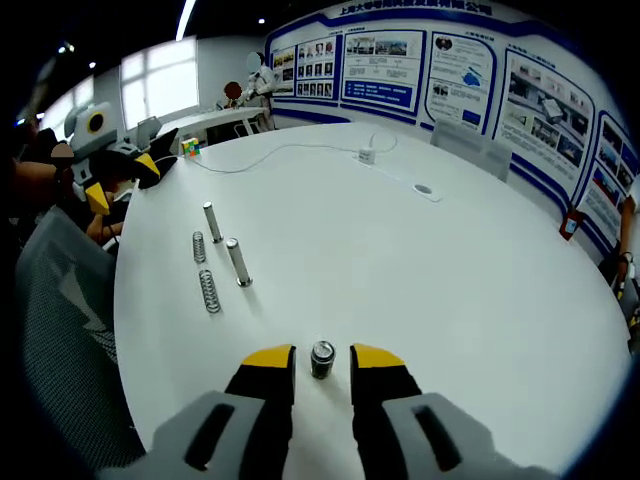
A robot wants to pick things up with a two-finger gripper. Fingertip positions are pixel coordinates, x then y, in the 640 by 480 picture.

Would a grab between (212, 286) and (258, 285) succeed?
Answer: No

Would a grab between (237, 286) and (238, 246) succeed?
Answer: Yes

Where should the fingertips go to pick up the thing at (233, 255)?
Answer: [[219, 264], [261, 264]]

